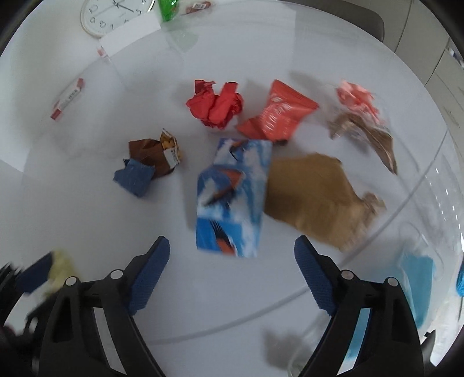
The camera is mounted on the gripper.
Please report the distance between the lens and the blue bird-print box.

0.123 meters.

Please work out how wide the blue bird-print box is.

0.048 meters.

